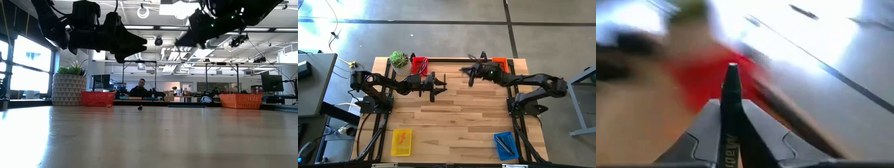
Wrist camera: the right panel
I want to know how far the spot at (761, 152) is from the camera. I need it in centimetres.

around 7.0 centimetres

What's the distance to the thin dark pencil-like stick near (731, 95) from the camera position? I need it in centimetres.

around 10.3 centimetres

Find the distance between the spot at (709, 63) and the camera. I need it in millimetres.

around 524 millimetres

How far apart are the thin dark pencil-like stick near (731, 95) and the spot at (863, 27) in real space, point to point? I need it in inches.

around 121.5 inches

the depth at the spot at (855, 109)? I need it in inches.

around 68.8 inches

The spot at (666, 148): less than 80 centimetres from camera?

yes

